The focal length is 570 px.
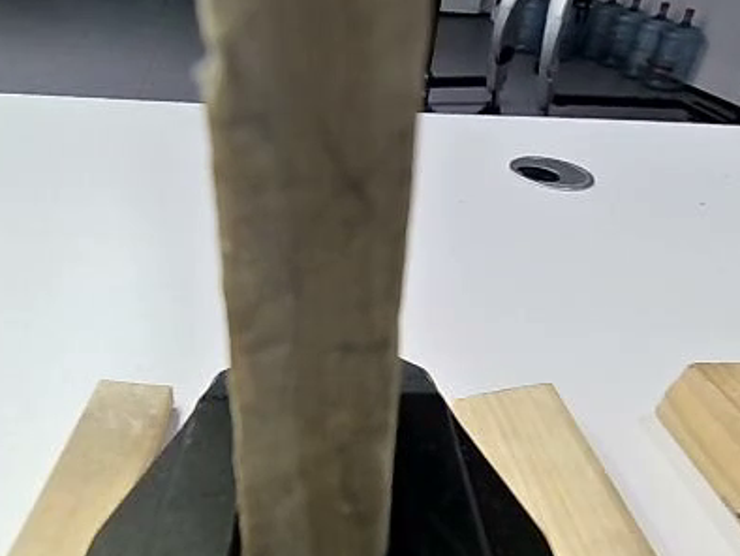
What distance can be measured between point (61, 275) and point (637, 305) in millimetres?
277

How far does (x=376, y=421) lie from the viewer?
0.165 feet

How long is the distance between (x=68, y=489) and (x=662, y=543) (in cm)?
17.6

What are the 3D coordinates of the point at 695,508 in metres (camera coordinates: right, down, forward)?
(0.106, 0.075, 0.189)

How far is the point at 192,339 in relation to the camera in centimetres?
23.0

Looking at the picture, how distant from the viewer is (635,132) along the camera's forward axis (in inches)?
20.66

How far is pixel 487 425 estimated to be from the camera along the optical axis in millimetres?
180

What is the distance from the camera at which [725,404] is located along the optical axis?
19.4 centimetres

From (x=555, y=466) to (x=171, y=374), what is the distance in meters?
0.138

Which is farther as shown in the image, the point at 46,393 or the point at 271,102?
the point at 46,393

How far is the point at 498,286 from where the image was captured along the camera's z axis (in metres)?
0.292

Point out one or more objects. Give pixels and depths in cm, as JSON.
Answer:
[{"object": "crossbar", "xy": [307, 205], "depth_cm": 4.4}]

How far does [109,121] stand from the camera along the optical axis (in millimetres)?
421

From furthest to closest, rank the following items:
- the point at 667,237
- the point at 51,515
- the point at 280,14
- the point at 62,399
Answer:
the point at 667,237 > the point at 62,399 > the point at 51,515 > the point at 280,14

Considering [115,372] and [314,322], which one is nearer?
[314,322]

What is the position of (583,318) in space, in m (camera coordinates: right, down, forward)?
(0.100, 0.020, 0.275)

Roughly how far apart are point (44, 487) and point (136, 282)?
12.2 cm

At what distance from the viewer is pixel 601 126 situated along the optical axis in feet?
1.746
